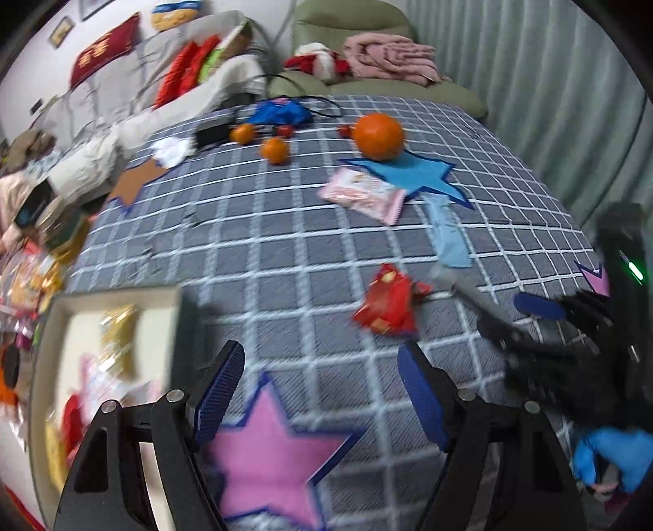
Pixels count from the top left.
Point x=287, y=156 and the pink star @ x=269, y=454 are 0.318 meters apart.
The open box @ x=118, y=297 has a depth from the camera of 0.164 meters.
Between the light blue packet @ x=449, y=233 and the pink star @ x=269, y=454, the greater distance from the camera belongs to the light blue packet.
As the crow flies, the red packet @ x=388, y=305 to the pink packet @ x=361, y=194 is 0.125 meters.
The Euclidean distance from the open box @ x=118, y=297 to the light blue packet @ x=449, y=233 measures 0.310 meters.
